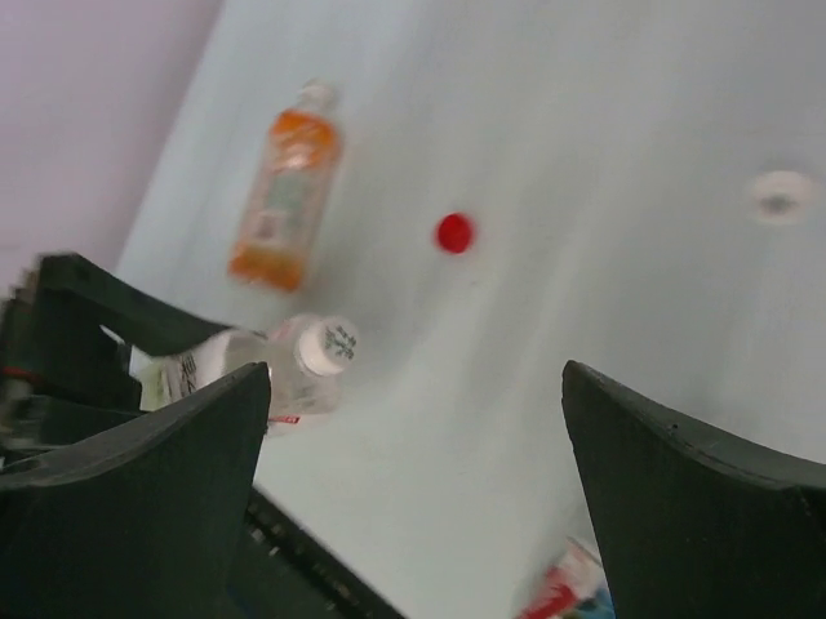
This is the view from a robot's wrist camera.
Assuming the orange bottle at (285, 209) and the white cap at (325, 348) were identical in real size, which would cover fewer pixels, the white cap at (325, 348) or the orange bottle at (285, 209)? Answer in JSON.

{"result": "the orange bottle"}

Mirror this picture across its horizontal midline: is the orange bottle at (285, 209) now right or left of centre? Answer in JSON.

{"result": "left"}

